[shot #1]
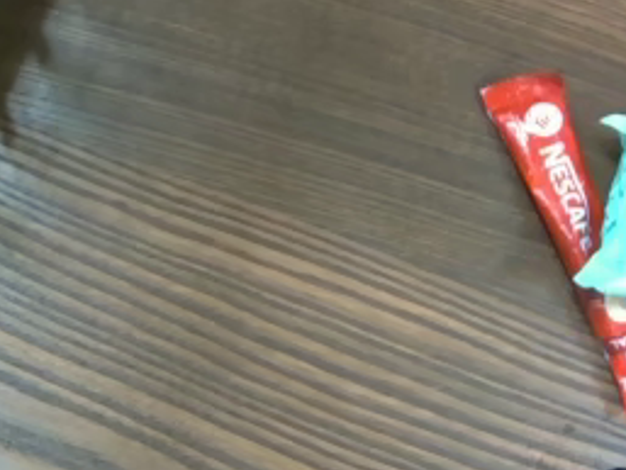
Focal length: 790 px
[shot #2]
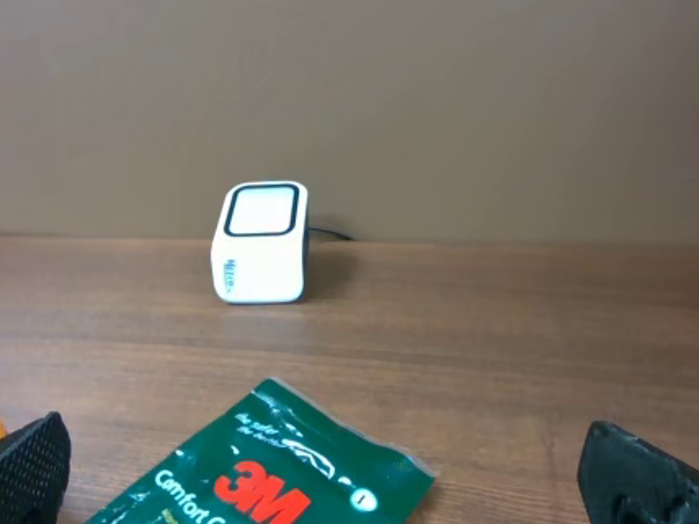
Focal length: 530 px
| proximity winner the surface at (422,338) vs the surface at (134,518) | The surface at (134,518). |
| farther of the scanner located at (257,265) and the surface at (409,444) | The scanner located at (257,265). |
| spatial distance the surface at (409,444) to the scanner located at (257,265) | 23.0 centimeters. |
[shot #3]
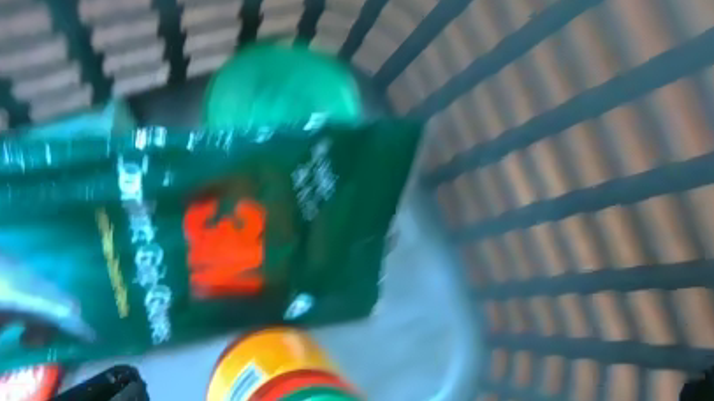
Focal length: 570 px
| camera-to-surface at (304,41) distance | 30.9 centimeters. |
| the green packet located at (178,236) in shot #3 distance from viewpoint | 23.0 centimeters. |
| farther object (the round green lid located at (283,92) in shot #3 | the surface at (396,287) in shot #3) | The surface at (396,287) in shot #3. |
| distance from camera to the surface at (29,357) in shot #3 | 25.7 centimeters. |
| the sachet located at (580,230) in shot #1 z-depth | 34.2 centimeters. |
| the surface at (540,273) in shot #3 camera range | 26.6 centimeters. |
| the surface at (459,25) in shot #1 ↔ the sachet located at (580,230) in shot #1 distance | 10.4 centimeters. |
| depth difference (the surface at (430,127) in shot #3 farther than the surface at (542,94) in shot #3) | 8.5 centimeters. |
